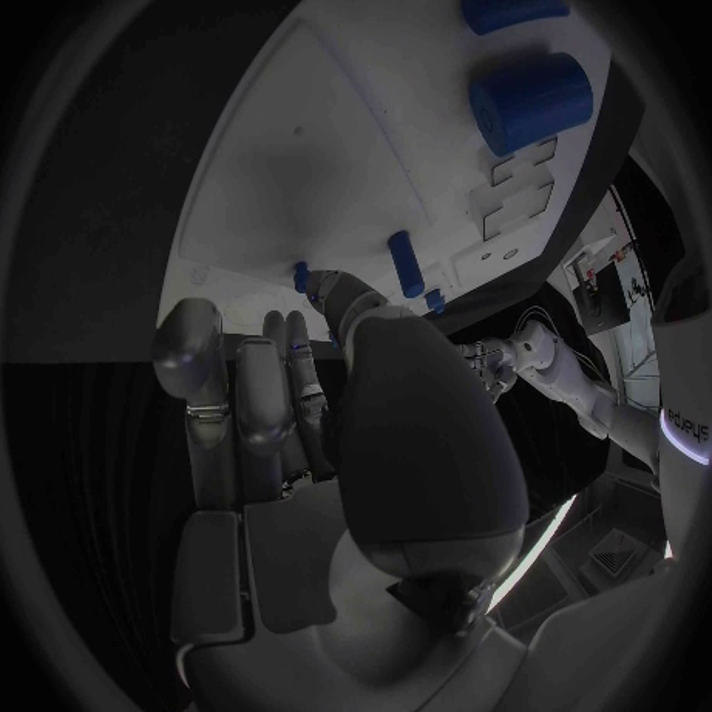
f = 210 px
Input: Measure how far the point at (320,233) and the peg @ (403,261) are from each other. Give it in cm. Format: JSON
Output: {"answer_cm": 5.8}
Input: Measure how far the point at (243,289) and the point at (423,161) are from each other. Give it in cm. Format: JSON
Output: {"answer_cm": 15.2}
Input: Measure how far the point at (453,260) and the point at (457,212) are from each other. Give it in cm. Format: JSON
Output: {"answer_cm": 7.7}
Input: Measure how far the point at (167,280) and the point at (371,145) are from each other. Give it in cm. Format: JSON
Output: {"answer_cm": 14.6}
